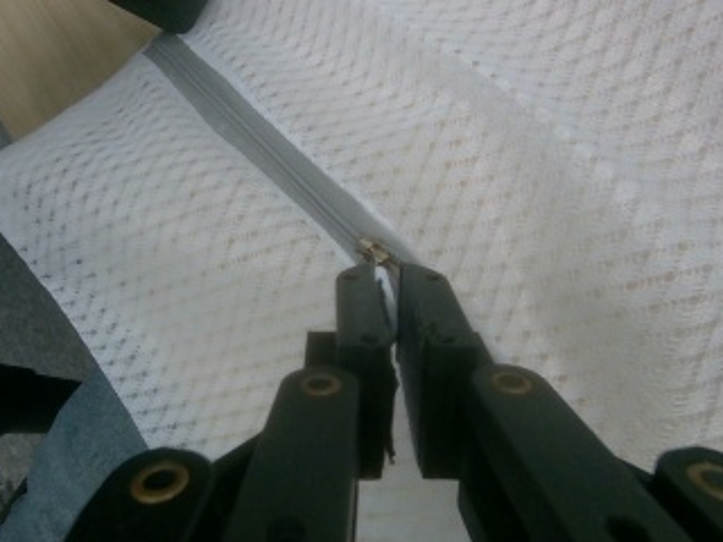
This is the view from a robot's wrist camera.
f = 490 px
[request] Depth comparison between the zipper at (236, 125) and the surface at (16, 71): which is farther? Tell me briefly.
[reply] The surface at (16, 71) is more distant.
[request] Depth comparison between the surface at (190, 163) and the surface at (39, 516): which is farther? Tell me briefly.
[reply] The surface at (39, 516) is more distant.
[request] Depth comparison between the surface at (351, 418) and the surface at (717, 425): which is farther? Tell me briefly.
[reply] The surface at (717, 425) is more distant.
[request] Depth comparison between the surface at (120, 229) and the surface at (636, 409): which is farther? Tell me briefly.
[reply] The surface at (120, 229) is more distant.
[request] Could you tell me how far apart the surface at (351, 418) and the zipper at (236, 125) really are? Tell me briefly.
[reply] About 141 mm.
